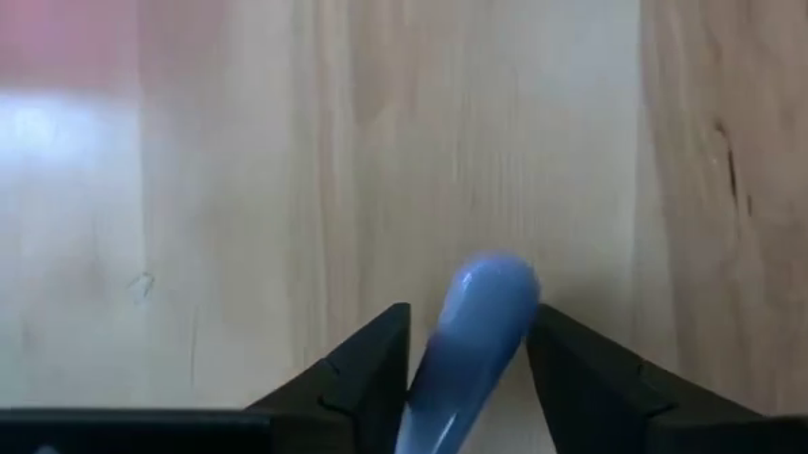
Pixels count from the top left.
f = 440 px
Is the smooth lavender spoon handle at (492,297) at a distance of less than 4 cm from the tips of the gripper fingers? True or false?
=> True.
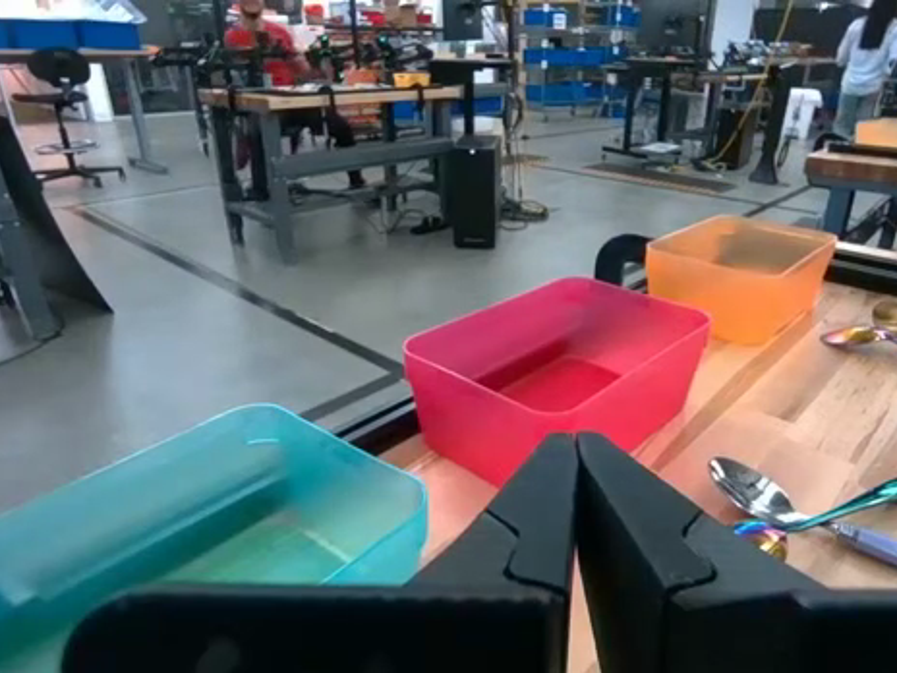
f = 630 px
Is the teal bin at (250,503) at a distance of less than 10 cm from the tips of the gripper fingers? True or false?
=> False.
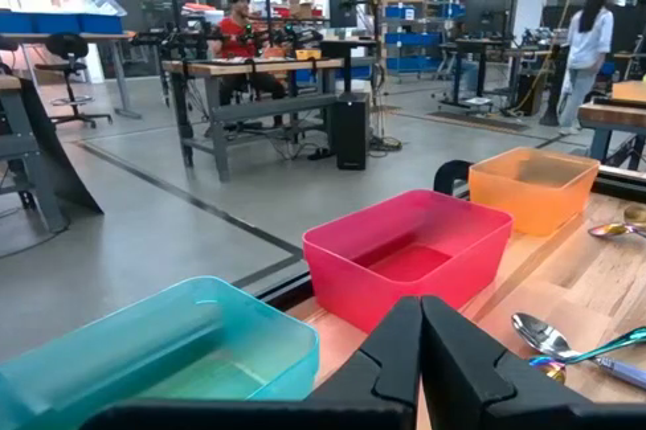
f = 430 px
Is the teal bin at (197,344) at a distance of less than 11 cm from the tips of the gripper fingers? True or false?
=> False.
